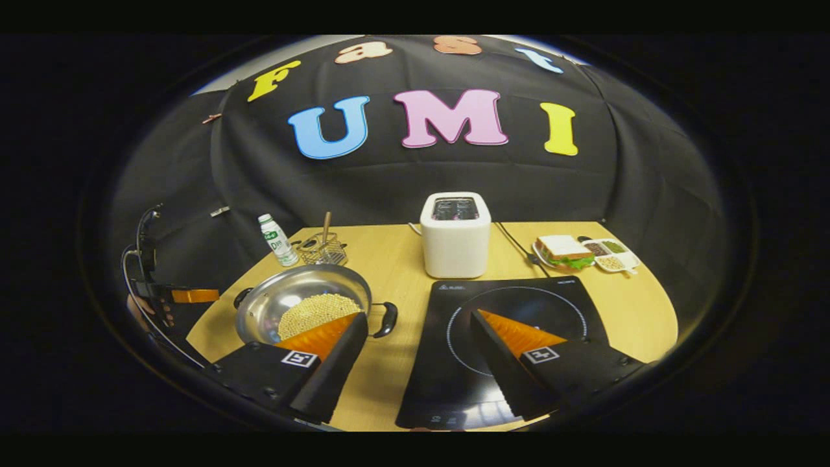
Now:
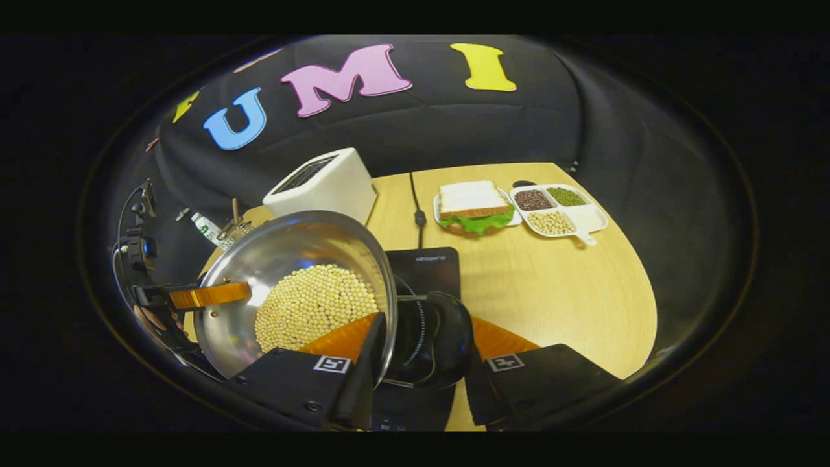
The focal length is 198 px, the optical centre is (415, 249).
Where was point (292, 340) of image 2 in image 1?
hidden
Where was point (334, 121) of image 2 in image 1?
[431, 160]
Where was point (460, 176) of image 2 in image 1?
[537, 234]
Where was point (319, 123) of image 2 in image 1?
[418, 158]
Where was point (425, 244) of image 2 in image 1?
[542, 278]
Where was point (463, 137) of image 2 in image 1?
[527, 201]
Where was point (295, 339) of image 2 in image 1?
hidden
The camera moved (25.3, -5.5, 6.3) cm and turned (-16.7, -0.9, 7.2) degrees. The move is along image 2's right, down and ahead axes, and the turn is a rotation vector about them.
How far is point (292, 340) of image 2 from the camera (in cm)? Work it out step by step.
In image 1: hidden, so can't triangulate
Estimated depth ≈ 15.2 cm
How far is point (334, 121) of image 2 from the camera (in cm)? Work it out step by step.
In image 1: (431, 160)
Lens distortion: too large to triangulate
Estimated depth ≈ 43.0 cm
